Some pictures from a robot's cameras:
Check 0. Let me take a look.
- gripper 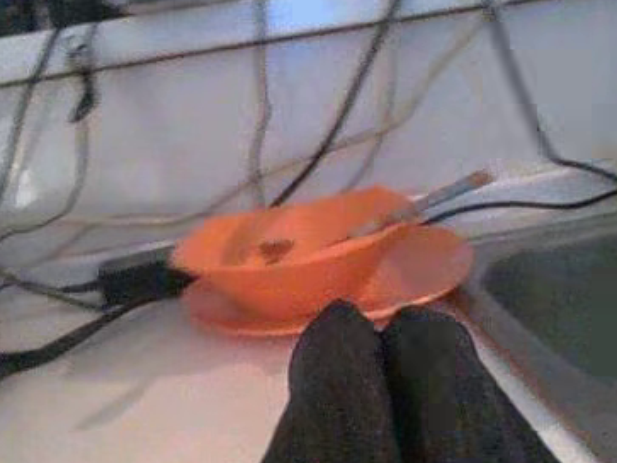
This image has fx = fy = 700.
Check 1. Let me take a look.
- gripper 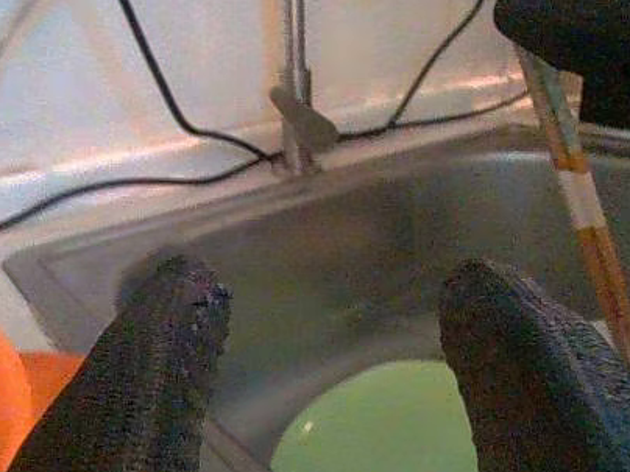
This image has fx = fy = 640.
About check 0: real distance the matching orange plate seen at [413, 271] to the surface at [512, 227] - 16.1 centimeters
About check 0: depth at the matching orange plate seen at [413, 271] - 53.2 centimeters
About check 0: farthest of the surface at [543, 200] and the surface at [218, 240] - the surface at [543, 200]
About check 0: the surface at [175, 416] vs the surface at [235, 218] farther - the surface at [235, 218]
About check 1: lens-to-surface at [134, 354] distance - 7.4 centimeters
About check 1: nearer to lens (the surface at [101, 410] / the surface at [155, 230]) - the surface at [101, 410]
